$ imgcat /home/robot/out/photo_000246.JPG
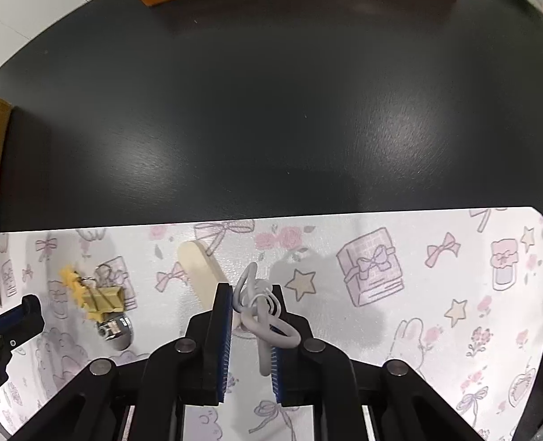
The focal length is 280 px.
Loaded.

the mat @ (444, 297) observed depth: 154 mm
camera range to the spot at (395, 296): 159 mm
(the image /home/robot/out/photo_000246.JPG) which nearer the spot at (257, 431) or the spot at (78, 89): the spot at (257, 431)
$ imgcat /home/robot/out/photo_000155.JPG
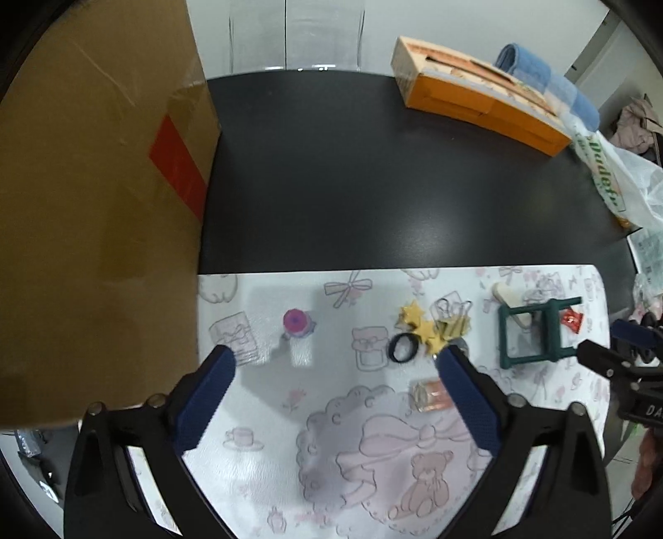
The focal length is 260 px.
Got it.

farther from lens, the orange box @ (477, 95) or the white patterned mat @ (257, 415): the orange box
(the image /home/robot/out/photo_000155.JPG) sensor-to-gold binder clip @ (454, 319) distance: 211 mm
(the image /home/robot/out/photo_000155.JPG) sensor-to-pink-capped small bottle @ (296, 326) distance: 160 mm
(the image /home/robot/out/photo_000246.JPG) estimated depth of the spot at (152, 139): 192 mm
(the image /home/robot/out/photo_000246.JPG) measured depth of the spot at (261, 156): 178 mm
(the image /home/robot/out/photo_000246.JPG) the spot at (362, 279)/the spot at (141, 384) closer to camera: the spot at (141, 384)
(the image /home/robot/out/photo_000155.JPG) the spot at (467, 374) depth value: 85 mm
